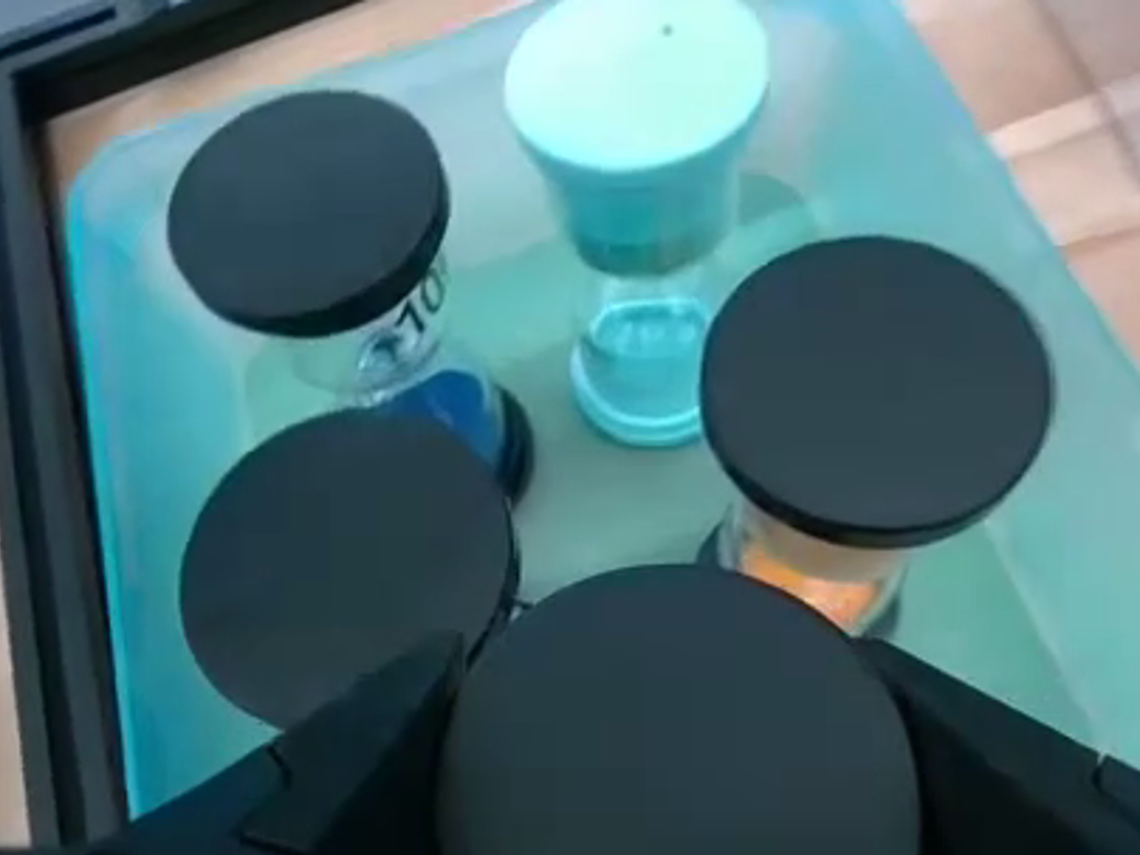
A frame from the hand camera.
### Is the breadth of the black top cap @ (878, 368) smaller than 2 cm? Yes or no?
No

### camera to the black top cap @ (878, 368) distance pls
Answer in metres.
0.124

